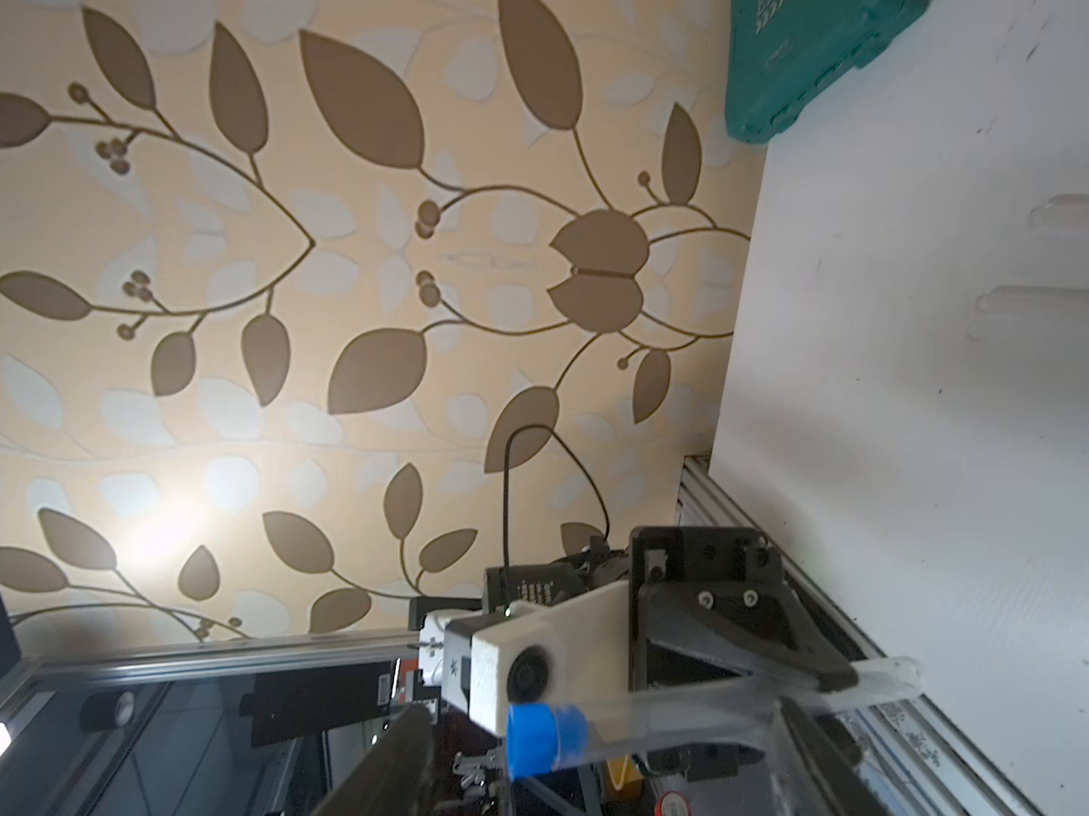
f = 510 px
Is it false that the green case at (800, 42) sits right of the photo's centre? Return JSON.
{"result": "no"}
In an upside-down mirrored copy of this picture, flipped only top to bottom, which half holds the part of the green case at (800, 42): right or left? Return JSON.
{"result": "right"}
